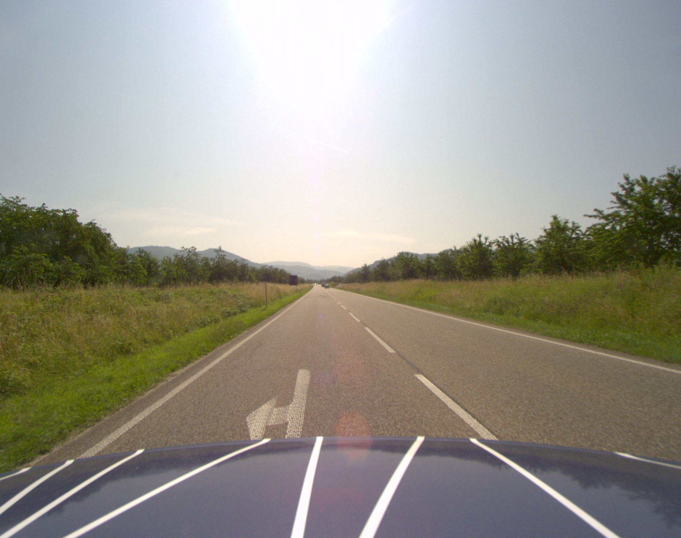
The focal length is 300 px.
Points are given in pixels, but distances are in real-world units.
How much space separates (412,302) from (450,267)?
108 feet

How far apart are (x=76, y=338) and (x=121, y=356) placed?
1054 mm

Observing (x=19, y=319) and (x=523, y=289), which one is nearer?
(x=19, y=319)

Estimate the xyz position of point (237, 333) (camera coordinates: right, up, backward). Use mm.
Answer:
(-3644, -2266, -10033)

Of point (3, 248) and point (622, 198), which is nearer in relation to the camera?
point (622, 198)

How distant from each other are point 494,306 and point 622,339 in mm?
6207

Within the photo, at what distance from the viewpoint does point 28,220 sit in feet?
115

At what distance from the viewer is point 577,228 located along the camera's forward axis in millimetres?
31435

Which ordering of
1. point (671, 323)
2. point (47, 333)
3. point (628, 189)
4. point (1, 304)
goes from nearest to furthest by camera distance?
1. point (47, 333)
2. point (1, 304)
3. point (671, 323)
4. point (628, 189)

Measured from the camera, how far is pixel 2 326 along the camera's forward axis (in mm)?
5652

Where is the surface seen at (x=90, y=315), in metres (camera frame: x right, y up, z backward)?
(-7.21, -1.33, -8.00)

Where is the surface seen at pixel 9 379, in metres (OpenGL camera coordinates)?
(-5.49, -1.83, -4.45)

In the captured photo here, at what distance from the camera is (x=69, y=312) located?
785 cm

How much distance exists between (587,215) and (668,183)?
393 cm

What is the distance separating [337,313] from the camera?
685 inches

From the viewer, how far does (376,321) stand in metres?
13.2

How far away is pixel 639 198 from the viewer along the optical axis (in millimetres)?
19429

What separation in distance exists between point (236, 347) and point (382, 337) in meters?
4.48

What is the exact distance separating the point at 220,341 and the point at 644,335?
37.3ft

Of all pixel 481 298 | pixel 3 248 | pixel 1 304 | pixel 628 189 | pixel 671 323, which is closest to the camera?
pixel 1 304

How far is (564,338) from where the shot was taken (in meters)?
8.28

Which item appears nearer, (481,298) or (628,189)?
(481,298)

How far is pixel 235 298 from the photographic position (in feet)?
63.8
